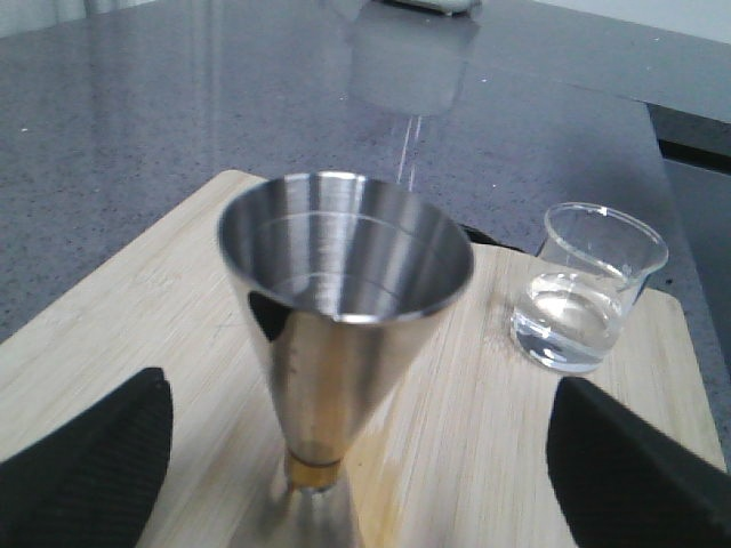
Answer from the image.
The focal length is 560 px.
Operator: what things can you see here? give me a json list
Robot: ["metal jigger", "small clear glass", "wooden board", "dark speckled countertop", "black gripper fingers"]
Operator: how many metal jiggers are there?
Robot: just one
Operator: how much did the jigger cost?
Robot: i can't tell what it cost from a photo.
Operator: Please report the distance between the lens and the jigger at x=344, y=331. Report lengths in inches. Round it. Leave out the unit.
Robot: 4
